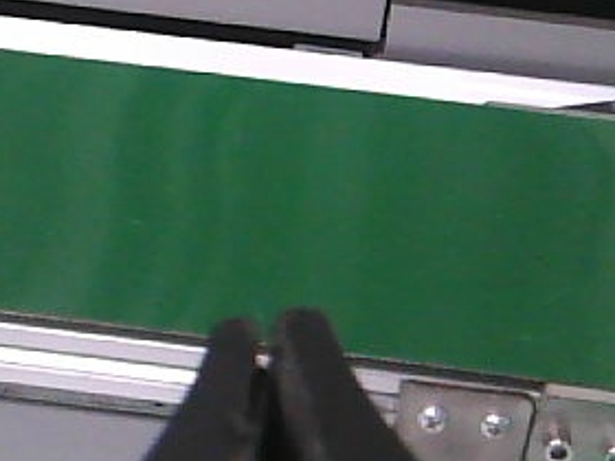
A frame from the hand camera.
Please tell me the depth of the spot at pixel (291,350) as seen from the camera.
A. 23mm
B. 218mm
C. 103mm
D. 49mm
C
Between the spot at pixel (284,321) and the spot at pixel (293,185), what's the distance?
A. 238mm
B. 346mm
C. 502mm
D. 730mm
A
dist the spot at pixel (405,29) to the spot at pixel (291,350)?
A. 509mm
B. 881mm
C. 294mm
D. 170mm
A
Camera-to-spot at pixel (405,29) range?
A. 595mm
B. 1564mm
C. 965mm
A
The spot at pixel (284,321) or the spot at pixel (403,242): which one is farther away from the camera?
A. the spot at pixel (284,321)
B. the spot at pixel (403,242)
B
Am I right that the spot at pixel (293,185) is closer to the camera than the spot at pixel (306,58), or not?
A. No
B. Yes
B
Depth estimate for the spot at pixel (53,345), please.
A. 284mm
B. 1543mm
C. 878mm
D. 499mm
A
Measure the straight-line distance from the spot at pixel (403,242) to the spot at pixel (306,58).
A. 278mm
B. 572mm
A
